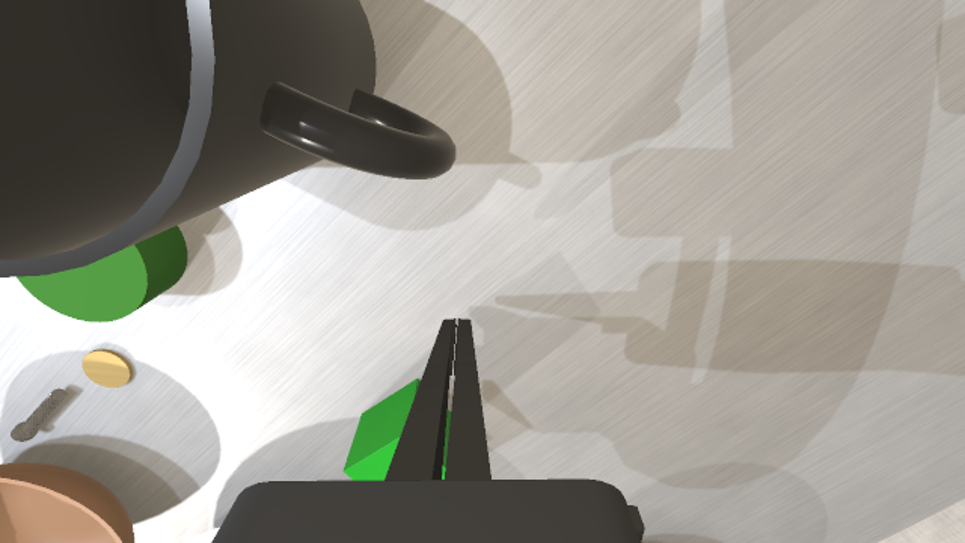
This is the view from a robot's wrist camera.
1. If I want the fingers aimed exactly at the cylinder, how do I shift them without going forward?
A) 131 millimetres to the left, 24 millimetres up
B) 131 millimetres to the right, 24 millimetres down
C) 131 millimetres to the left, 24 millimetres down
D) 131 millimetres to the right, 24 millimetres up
A)
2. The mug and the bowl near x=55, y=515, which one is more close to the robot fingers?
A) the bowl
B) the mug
B)
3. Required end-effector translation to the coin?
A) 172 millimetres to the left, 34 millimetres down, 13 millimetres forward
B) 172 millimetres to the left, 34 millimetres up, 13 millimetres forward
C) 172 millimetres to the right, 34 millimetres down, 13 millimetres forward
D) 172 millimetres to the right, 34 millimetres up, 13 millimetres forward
A)
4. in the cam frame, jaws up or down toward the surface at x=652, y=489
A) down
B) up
A)
